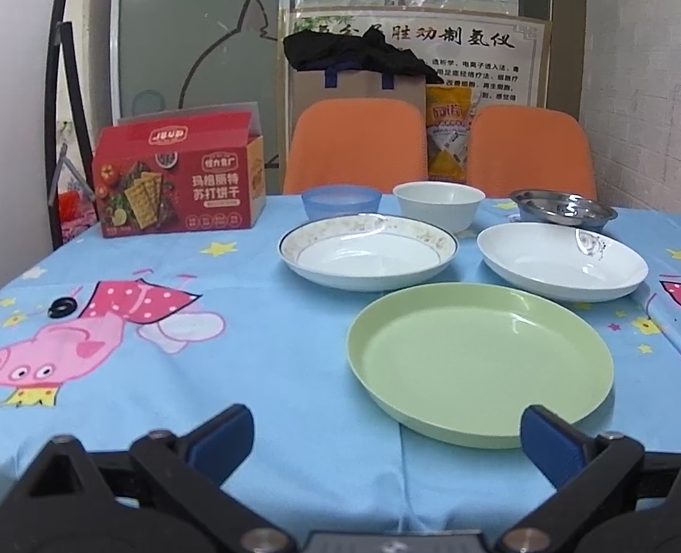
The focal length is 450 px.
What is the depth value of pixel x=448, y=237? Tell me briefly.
Somewhere near 0.449 m.
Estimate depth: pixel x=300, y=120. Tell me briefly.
Depth: 1.128 m.
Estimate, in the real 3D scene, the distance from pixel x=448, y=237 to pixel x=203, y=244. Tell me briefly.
Around 0.290 m, point to point.
